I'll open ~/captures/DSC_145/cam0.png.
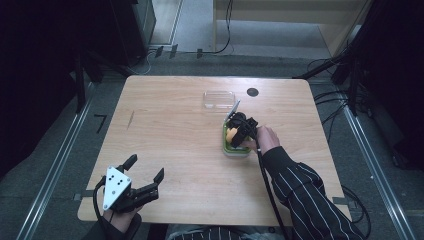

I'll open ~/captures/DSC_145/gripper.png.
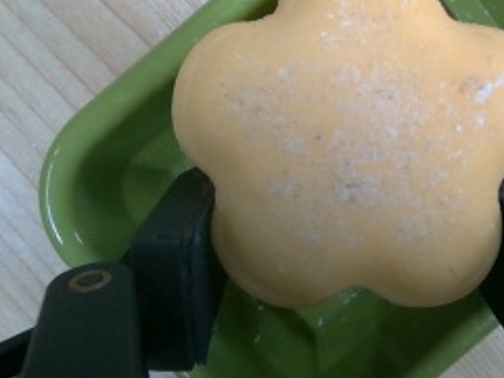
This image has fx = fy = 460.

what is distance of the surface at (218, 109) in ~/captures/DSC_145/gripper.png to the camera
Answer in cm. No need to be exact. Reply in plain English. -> The surface at (218, 109) in ~/captures/DSC_145/gripper.png has a depth from the camera of 7 cm.
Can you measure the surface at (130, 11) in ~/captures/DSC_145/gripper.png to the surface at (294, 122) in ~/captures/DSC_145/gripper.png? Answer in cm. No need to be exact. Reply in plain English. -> The distance of the surface at (130, 11) in ~/captures/DSC_145/gripper.png from the surface at (294, 122) in ~/captures/DSC_145/gripper.png is about 8 cm.
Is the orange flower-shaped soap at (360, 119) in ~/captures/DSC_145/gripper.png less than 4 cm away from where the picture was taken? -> no
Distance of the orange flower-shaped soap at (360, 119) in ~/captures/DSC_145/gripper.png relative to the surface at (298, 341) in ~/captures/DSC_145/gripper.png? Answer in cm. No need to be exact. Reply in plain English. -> Measured in 3D, the distance from the surface at (298, 341) in ~/captures/DSC_145/gripper.png to the orange flower-shaped soap at (360, 119) in ~/captures/DSC_145/gripper.png is 8 cm.
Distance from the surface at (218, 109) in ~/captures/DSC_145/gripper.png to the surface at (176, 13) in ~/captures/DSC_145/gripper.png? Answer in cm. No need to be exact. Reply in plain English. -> Straight-line distance, the surface at (176, 13) in ~/captures/DSC_145/gripper.png to the surface at (218, 109) in ~/captures/DSC_145/gripper.png: 6 cm.
